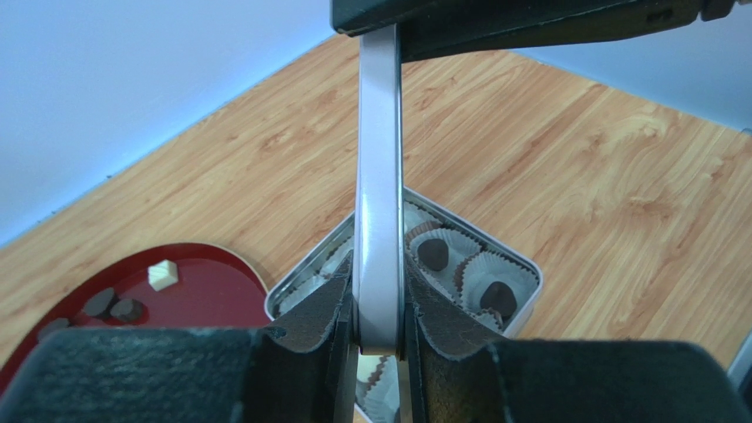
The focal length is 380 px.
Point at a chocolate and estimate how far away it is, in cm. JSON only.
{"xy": [435, 248], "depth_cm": 37.8}
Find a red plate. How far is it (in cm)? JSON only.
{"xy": [215, 297], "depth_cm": 41.6}
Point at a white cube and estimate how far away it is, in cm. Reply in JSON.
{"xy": [163, 272], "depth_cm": 43.0}
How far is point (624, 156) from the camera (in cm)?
43.4
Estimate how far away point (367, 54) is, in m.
0.11
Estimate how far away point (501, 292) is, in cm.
33.9
